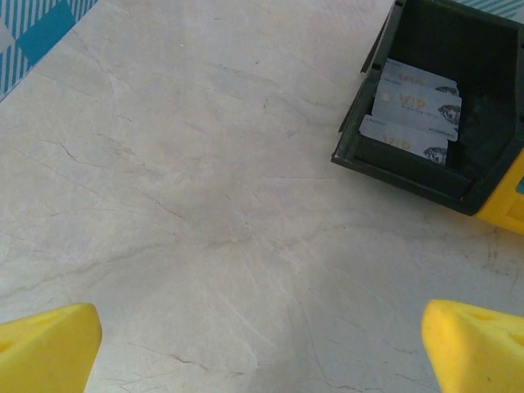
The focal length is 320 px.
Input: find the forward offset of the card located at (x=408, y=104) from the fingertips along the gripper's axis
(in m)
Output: 0.257 m
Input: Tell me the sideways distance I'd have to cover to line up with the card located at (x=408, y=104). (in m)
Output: 0.149 m to the right
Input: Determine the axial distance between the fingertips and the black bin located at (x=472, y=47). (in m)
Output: 0.270 m
